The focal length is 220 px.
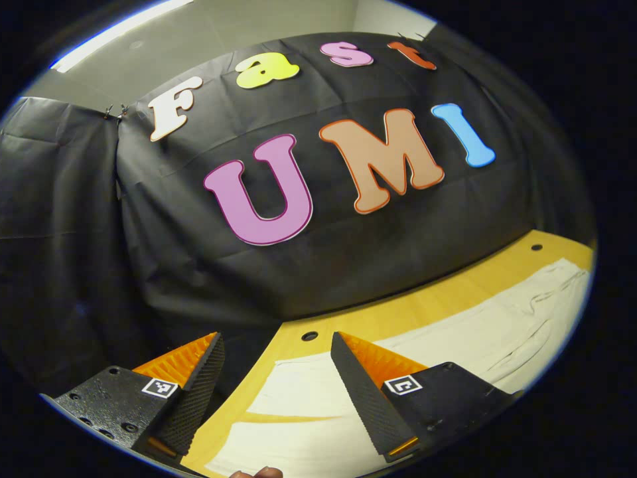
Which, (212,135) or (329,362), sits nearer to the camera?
(329,362)

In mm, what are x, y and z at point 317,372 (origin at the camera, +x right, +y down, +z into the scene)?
(14, 338, 390)

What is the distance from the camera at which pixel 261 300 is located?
0.655 m

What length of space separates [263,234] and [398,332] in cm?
47.6

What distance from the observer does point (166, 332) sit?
0.567 m

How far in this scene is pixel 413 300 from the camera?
1.900 ft

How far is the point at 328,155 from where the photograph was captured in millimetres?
544

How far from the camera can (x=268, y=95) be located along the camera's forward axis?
510 mm

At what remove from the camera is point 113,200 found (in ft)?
1.622

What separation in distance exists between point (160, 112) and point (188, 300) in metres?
0.835

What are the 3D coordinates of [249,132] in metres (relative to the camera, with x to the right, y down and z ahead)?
(-0.186, -0.360, 0.529)

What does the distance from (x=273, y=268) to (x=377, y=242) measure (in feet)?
1.051

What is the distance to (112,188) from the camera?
19.28 inches

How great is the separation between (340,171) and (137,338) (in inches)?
34.68

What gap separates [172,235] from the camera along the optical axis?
57.3cm

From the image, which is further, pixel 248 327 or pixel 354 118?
pixel 248 327

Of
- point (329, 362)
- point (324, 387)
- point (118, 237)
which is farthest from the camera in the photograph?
point (118, 237)

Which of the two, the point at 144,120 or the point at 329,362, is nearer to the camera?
the point at 329,362

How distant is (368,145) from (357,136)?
4.2 cm

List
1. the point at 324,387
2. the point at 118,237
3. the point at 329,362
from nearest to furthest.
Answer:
1. the point at 324,387
2. the point at 329,362
3. the point at 118,237

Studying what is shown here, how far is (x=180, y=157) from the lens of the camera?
540mm

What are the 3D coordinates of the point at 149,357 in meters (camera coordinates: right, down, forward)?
(-0.551, 0.472, 0.440)

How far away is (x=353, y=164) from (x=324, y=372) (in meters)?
0.590
